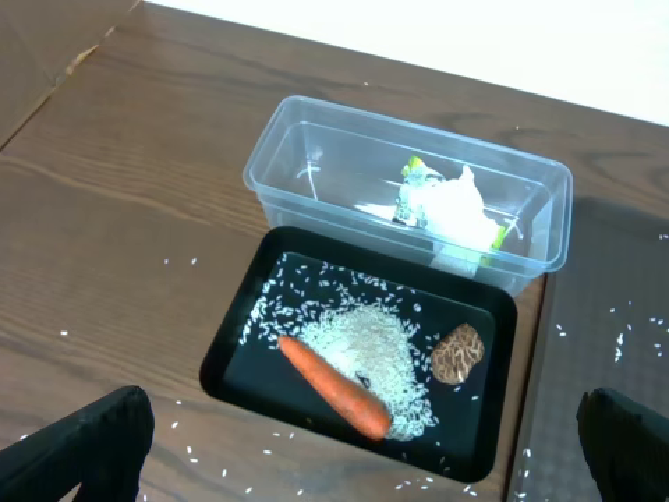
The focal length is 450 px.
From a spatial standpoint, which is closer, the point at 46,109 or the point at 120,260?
the point at 120,260

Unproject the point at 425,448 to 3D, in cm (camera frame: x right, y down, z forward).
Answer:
(8.5, 18.2, 41.2)

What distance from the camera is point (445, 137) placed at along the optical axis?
0.48 metres

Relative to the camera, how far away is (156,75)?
660 millimetres

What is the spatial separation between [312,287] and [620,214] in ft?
1.28

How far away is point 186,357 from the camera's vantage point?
1.512 feet

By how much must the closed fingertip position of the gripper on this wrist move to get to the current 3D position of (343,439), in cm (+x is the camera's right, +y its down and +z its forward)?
(0.2, 14.1, 32.3)

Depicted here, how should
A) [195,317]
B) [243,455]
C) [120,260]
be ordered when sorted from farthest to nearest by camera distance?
[120,260] → [195,317] → [243,455]

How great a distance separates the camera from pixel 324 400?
435mm

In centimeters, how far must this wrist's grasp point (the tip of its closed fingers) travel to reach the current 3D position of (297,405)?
36.0

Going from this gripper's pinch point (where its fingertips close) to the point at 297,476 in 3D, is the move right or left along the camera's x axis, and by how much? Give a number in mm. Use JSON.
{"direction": "left", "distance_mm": 39}

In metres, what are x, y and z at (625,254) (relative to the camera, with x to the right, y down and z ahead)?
(0.342, 0.004, 0.506)

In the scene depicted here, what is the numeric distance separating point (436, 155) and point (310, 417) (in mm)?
305

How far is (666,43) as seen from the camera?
524 millimetres

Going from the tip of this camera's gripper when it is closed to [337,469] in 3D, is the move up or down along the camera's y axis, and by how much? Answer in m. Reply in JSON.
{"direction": "down", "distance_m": 0.163}

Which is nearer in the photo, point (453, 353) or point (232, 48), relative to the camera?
point (453, 353)

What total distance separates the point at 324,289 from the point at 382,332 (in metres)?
0.08

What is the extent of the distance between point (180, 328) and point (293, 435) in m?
0.16

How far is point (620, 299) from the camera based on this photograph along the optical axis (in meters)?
0.48

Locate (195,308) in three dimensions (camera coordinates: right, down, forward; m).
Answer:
(-0.144, 0.061, 0.485)

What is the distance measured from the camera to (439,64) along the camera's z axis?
0.66 m

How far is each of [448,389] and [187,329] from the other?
26.9 centimetres

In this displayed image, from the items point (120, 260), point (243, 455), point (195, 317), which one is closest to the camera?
point (243, 455)

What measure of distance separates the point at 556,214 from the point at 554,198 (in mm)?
28

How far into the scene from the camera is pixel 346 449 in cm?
41.5

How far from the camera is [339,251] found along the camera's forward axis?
49.0 cm

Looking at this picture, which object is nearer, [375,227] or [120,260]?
[375,227]
